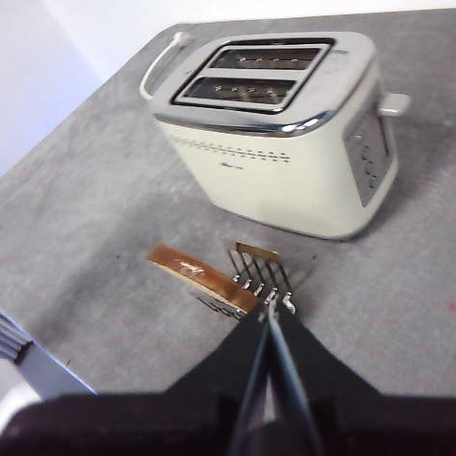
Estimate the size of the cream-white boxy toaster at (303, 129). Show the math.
Physical span ≈ 27.1 cm
Endpoints: (150, 105), (393, 143)
Apparent span = sqrt((393 - 150)^2 + (143 - 105)^2) = 246 px
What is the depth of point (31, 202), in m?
0.802
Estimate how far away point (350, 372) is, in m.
0.086
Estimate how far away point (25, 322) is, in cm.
60.1
